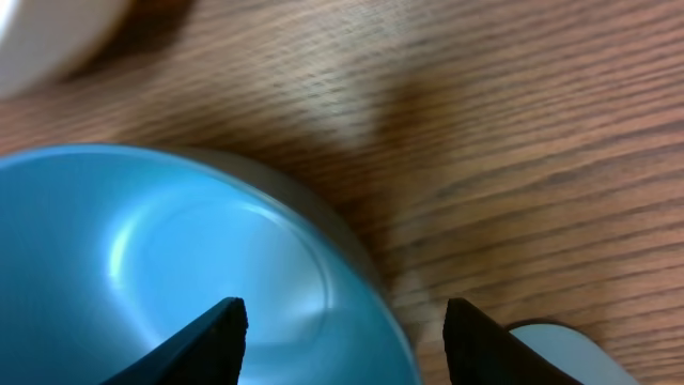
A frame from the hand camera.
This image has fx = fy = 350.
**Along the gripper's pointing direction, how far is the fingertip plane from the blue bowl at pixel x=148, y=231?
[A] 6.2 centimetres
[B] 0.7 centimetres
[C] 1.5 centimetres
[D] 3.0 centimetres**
[A] 6.2 centimetres

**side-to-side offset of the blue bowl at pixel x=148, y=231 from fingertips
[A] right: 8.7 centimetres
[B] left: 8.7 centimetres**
[B] left: 8.7 centimetres

